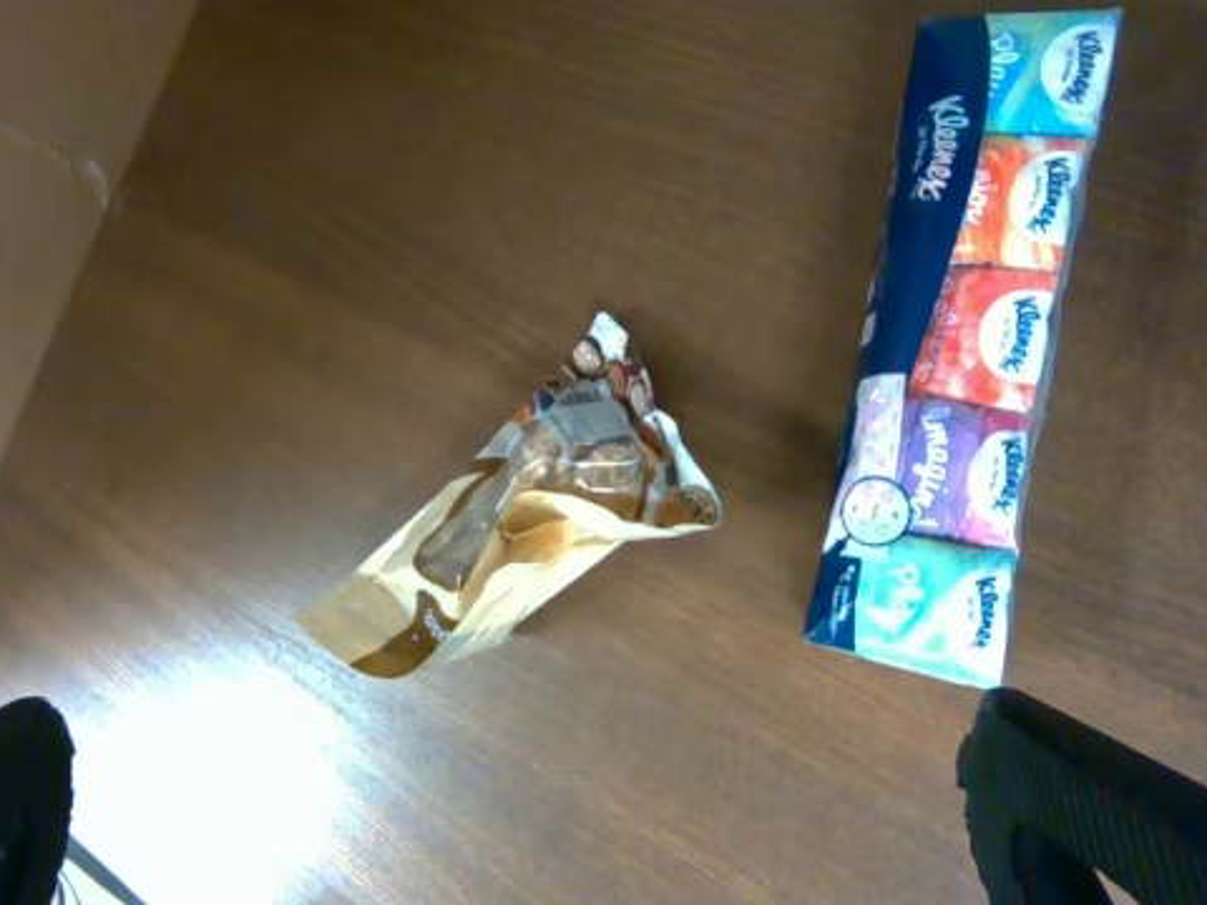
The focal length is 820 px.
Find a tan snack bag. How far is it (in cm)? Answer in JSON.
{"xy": [584, 481], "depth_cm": 37.0}
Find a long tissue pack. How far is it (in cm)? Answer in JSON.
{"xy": [1009, 71], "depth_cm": 32.0}
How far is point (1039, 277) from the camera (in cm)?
31.0
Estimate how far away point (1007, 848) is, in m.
0.083
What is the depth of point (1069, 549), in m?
0.347
